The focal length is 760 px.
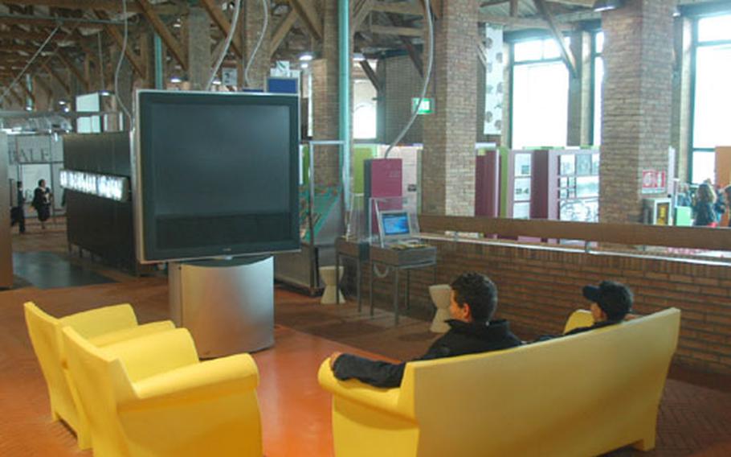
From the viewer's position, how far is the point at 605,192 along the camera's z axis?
35.7 feet

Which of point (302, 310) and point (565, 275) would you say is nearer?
point (565, 275)

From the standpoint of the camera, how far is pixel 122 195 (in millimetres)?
10820

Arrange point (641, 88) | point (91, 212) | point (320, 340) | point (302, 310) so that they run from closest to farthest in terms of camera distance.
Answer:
point (320, 340) < point (302, 310) < point (641, 88) < point (91, 212)

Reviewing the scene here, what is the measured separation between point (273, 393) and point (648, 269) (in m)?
3.23

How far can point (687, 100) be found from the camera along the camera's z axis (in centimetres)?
1775

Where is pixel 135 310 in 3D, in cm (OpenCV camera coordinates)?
(-262, 94, 867)

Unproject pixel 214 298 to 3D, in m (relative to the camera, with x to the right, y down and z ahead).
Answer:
(-1.27, 0.59, 6.45)

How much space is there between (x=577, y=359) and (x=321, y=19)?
10.6m

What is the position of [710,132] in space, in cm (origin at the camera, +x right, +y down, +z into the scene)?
(796, -221, 1759)

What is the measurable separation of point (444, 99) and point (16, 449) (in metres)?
9.00

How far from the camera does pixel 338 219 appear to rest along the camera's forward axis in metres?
9.33

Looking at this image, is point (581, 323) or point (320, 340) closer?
point (581, 323)

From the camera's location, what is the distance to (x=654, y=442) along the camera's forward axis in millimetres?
4516

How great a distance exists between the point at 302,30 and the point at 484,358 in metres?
20.6

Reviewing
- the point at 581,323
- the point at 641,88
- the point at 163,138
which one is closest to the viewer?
the point at 581,323

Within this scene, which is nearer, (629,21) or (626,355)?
(626,355)

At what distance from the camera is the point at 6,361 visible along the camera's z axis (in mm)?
6637

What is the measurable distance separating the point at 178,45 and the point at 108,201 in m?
6.25

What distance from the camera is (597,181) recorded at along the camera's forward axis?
45.8ft

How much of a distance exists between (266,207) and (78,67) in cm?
2584

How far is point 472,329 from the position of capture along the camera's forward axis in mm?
3678

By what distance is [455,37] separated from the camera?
40.1 ft
